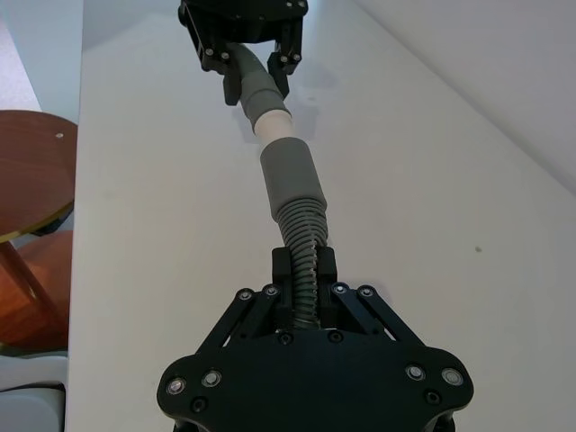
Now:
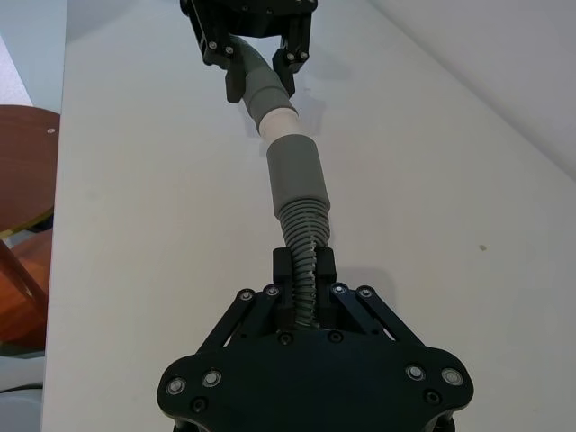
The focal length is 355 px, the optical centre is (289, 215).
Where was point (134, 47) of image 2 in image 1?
[146, 57]
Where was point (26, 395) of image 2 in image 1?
[29, 394]
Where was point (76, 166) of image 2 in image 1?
[93, 169]
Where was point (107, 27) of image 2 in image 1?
[120, 38]
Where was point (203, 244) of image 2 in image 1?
[214, 244]
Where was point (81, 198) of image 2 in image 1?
[98, 199]
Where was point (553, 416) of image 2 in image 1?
[540, 406]
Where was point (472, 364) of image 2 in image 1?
[465, 359]
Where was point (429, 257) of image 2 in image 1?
[427, 260]
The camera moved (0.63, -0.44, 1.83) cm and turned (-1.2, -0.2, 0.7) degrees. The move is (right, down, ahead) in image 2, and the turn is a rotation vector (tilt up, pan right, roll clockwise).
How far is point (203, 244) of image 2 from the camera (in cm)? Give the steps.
Match in image 1: (214, 244)
Lens distortion: small
Corrected for the turn = (214, 244) rotated by (1.2, 0.2, -0.7) degrees = (216, 237)
Parallax in x = 216 - 203 = 13 px
Pixels from centre = 216 - 289 = -73 px
Depth = (focal length * move right - pixels from centre * move ahead) / parallax = (355 * 0.63 - (-73) * 1.83) / 13 = (223.65 - (-133.59)) / 13 = 357.24 / 13 = 27.5 cm
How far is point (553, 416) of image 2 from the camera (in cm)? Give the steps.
Match in image 1: (540, 406)
Lens distortion: small
Corrected for the turn = (540, 406) rotated by (1.2, 0.2, -0.7) degrees = (541, 394)
Parallax in y = 394 - 416 = -22 px
Pixels from centre = 394 - 215 = 179 px
Depth = (focal length * move down - pixels from centre * move ahead) / parallax = (355 * (-0.44) - 179 * 1.83) / (-22) = (-156.2 - 327.57) / (-22) = -483.77 / (-22) = 22.0 cm
